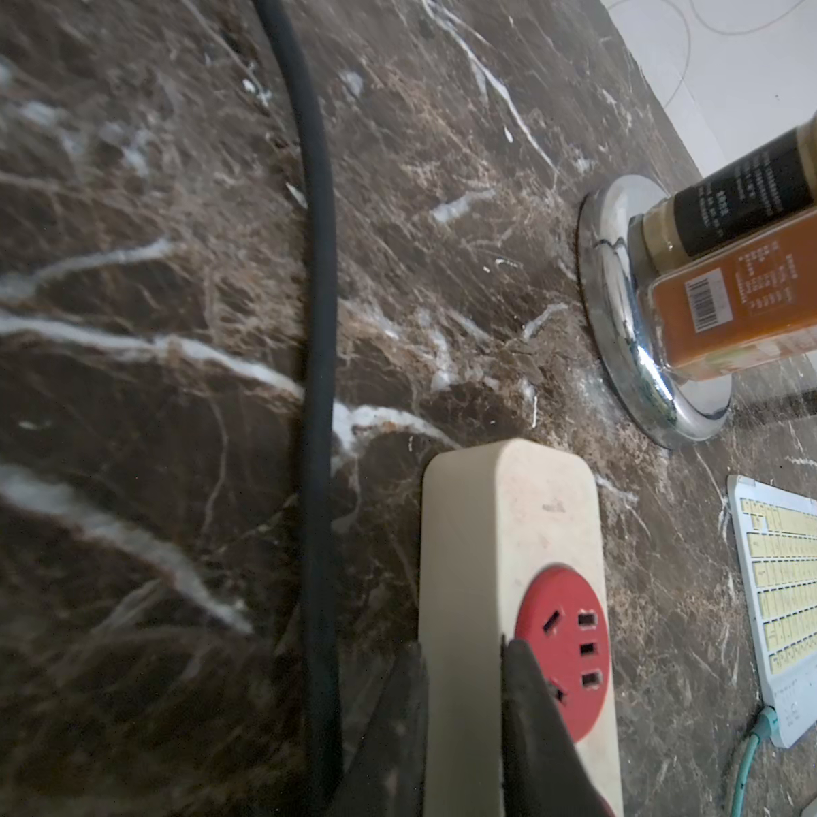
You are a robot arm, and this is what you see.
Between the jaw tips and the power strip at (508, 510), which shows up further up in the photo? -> The power strip at (508, 510)
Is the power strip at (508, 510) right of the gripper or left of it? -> Right
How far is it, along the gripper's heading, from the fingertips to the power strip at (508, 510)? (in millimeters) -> 24 mm
